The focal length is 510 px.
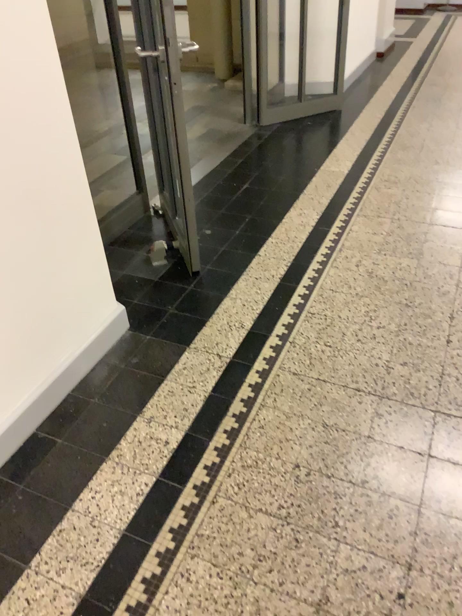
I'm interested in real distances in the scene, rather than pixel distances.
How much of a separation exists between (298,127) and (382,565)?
3771 mm

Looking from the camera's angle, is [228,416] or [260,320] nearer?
[228,416]

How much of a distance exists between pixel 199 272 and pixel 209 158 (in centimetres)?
158

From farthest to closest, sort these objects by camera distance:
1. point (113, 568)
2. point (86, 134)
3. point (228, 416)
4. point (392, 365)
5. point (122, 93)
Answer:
point (86, 134), point (122, 93), point (392, 365), point (228, 416), point (113, 568)

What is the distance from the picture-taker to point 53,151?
169cm

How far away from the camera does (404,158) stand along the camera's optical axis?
12.3 ft

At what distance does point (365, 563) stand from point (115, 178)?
308 centimetres

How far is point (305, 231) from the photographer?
9.82 feet

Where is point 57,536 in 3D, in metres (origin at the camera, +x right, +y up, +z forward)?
(-0.52, -0.72, 1.55)

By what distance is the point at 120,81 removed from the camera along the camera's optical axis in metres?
2.77

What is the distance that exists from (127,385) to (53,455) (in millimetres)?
395

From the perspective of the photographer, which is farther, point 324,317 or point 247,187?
point 247,187

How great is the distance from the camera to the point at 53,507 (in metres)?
1.64

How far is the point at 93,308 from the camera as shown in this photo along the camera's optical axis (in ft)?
6.84

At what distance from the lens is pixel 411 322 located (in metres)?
2.26

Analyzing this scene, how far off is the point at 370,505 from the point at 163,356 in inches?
40.3

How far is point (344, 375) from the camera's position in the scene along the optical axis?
6.68 feet

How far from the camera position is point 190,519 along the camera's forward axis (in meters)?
1.58

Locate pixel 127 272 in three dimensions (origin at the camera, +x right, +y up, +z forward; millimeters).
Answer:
(-544, 156, 2713)

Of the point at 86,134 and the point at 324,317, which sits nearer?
the point at 324,317

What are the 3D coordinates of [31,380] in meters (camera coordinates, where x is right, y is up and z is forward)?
(-0.71, -0.28, 1.82)

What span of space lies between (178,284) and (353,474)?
1328mm

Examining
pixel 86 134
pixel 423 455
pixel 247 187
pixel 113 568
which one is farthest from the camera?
pixel 86 134
